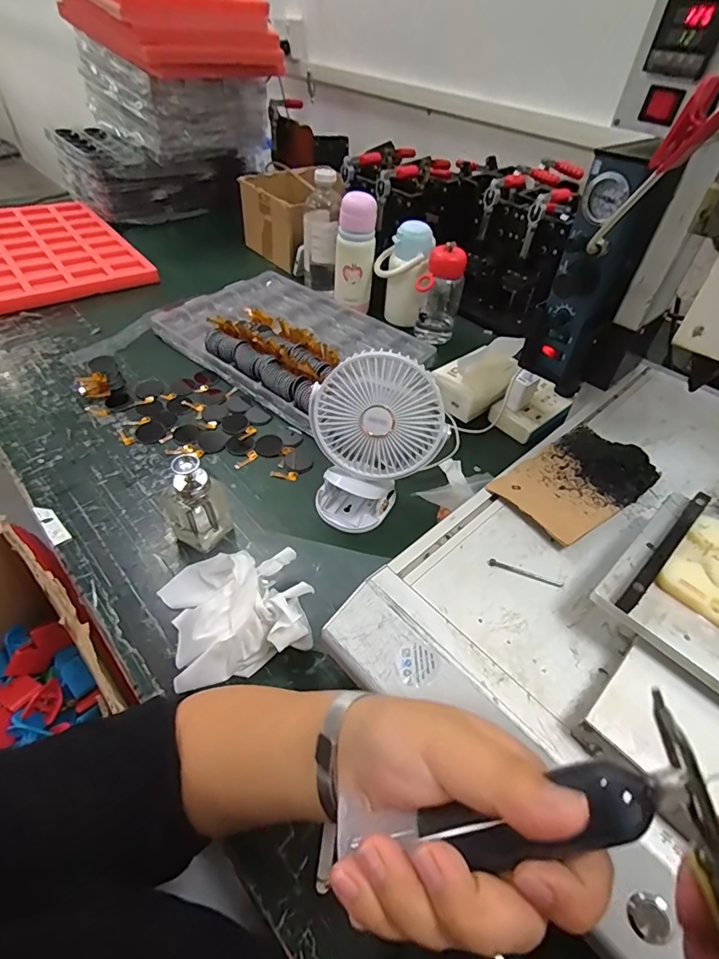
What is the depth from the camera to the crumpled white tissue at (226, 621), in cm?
46.9
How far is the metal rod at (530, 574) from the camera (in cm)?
37.6
